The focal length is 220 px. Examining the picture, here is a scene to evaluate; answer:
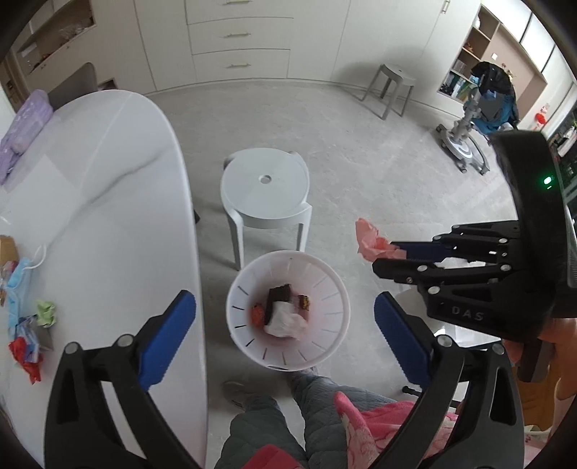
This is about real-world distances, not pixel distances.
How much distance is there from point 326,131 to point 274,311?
1.259 meters

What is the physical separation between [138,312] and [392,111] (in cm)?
219.7

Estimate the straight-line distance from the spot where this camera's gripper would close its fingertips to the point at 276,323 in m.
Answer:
0.496

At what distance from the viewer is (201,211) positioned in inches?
42.73

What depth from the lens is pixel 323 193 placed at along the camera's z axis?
118.2cm

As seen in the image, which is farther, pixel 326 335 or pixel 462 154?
pixel 462 154

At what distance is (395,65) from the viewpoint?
4.213ft

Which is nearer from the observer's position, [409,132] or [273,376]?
[273,376]

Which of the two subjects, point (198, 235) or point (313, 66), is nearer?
point (198, 235)

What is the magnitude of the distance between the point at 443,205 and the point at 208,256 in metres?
1.526

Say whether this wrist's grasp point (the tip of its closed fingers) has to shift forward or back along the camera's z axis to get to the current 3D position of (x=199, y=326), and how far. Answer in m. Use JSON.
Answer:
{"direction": "forward", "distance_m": 0.072}

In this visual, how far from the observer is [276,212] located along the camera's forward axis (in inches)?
24.58

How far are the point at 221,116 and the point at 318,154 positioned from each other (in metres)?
0.752

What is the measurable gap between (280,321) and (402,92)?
2.310 m

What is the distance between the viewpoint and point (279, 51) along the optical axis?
1336 mm

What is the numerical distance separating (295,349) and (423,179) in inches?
56.66

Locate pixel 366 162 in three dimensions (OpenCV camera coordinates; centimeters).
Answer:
(53.2, -46.7, 131.0)

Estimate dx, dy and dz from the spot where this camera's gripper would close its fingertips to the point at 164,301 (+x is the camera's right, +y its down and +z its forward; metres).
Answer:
(-0.128, 0.036, 0.076)

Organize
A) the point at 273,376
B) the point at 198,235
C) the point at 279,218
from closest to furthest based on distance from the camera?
the point at 279,218 < the point at 273,376 < the point at 198,235

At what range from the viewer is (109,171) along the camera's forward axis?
0.265 metres

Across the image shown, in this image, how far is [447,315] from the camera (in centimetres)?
9.0

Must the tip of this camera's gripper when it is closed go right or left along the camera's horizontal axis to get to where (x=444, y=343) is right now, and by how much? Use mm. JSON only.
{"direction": "right", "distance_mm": 62}

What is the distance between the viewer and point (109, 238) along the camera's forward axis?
0.737ft

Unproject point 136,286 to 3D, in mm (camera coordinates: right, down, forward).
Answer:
(-169, 58, 208)

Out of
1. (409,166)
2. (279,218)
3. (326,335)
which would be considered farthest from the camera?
(409,166)

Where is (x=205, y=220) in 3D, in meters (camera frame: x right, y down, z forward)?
(-0.399, -0.075, 1.069)

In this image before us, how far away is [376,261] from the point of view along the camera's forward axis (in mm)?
168
